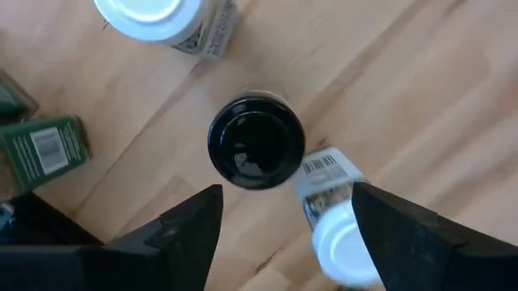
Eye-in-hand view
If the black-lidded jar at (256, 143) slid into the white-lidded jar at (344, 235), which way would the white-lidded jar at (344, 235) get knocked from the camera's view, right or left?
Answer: right
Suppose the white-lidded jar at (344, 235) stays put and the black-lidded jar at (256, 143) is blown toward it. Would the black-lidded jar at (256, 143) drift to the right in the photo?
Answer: yes
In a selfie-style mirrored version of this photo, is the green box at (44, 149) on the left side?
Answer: no
